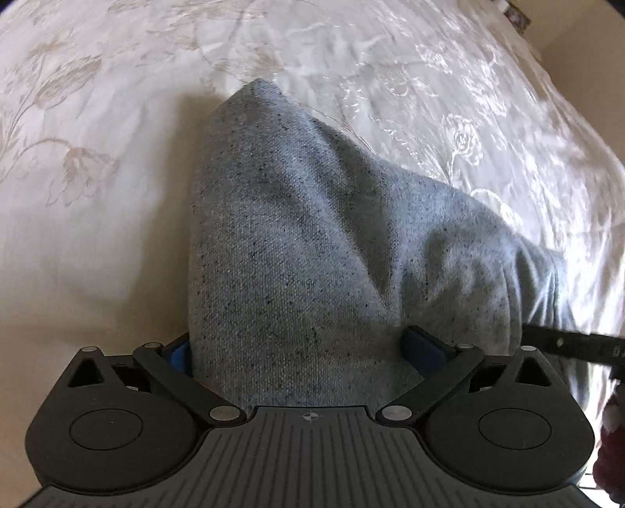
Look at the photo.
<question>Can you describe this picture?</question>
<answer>A black gripper is at a folded grey speckled cloth item lying on a shiny, pale bedspread with a floral pattern, and part of another dark gripper is visible at the right.</answer>
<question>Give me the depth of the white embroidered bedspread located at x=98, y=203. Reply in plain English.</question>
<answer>The camera is 97mm from the white embroidered bedspread located at x=98, y=203.</answer>
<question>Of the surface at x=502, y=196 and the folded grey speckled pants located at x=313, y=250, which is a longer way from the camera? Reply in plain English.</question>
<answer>The surface at x=502, y=196 is deeper.</answer>
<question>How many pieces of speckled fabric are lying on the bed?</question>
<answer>There is one piece of speckled fabric on the bed.</answer>
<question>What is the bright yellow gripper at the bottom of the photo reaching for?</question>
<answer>The gripper at the bottom is black, not bright yellow, and it is at the folded grey cloth item.</answer>
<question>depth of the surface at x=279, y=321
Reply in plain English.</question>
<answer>It's roughly 101mm from the lens.</answer>
